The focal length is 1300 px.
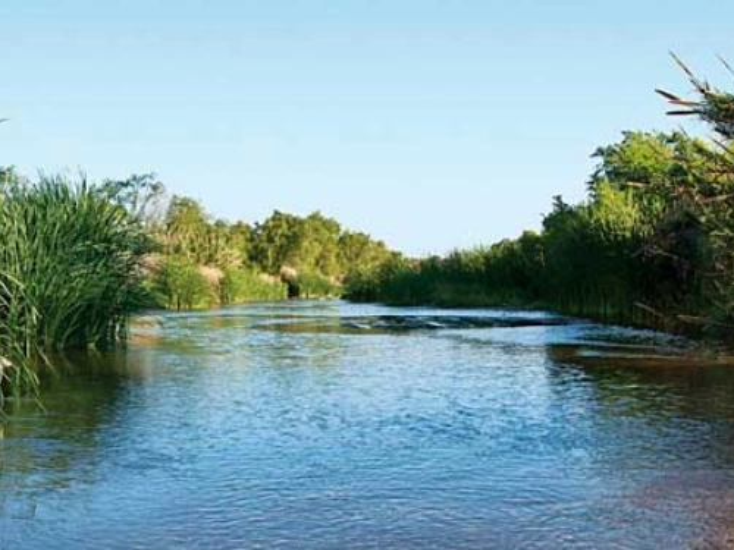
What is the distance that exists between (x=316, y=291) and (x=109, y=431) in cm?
5166

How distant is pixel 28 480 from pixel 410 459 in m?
2.03

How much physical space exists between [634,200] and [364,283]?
24.7m

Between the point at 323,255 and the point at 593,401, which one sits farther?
the point at 323,255

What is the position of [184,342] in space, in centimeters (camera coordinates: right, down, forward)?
(-249, 92, 1765)

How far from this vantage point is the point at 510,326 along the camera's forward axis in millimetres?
22706

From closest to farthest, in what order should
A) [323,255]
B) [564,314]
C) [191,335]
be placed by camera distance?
[191,335], [564,314], [323,255]

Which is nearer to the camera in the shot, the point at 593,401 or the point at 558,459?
the point at 558,459

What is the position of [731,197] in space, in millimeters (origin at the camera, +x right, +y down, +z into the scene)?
(4899, -1044, 17412)

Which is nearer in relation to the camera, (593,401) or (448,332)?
(593,401)

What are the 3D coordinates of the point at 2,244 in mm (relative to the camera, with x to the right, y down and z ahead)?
(-3743, -316, 13293)

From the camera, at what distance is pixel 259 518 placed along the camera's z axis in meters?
5.56

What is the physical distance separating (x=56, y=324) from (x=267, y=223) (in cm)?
5411

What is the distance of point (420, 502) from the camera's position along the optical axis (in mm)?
5891

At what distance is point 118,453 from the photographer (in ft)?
24.0

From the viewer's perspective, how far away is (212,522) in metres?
5.48

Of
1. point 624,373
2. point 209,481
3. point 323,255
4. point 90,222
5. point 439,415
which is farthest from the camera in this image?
point 323,255

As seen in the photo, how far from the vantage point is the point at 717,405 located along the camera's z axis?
9.42m

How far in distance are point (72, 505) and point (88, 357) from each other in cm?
876

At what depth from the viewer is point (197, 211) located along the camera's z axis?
51.3m

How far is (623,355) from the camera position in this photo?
1444 cm

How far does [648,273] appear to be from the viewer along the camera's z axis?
24.4 m

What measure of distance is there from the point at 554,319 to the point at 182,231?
21556 mm
